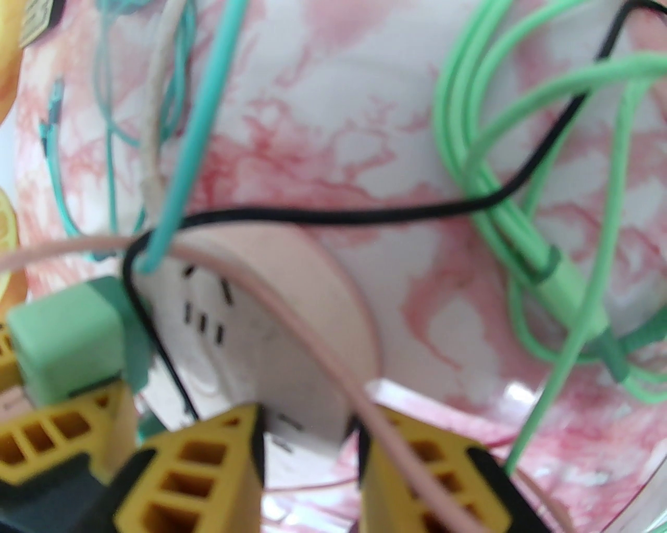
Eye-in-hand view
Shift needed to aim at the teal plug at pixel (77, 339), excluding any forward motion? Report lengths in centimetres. Left by 6.5 centimetres; up by 3.1 centimetres
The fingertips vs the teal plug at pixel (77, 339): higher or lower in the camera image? Lower
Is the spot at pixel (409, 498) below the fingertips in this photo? Yes
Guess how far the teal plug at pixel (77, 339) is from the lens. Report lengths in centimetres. 7.4 centimetres
